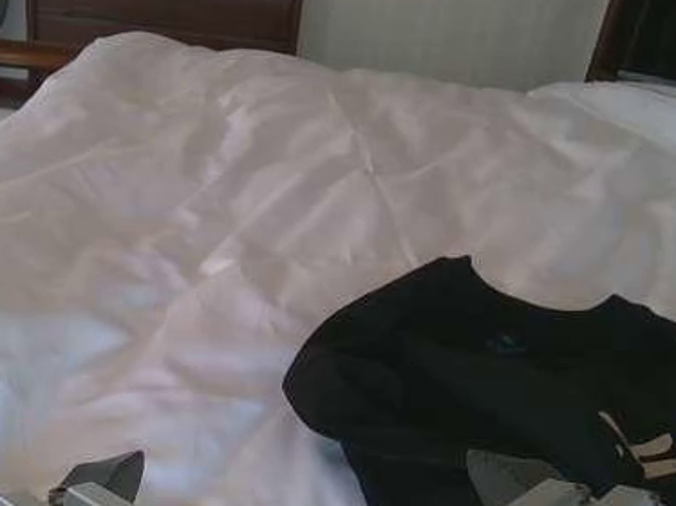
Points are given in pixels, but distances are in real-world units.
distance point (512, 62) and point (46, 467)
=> They're about 3.68 m apart.
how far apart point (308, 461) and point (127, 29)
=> 2.92 m or so.
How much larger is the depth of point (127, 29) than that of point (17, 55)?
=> Close to 1.38 m.
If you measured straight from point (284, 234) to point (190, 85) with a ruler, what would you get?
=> My estimate is 0.68 m.
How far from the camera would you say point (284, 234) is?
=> Estimated at 0.69 m.
